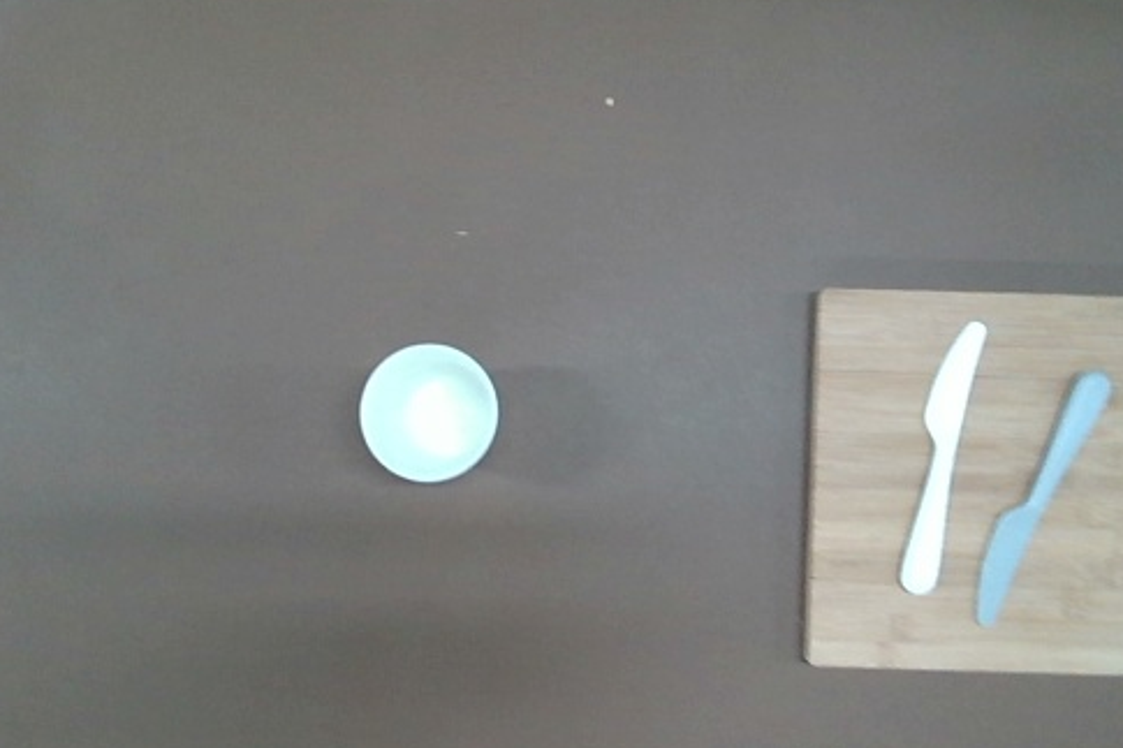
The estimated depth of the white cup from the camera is 528 mm.
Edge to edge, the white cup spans 77 mm.
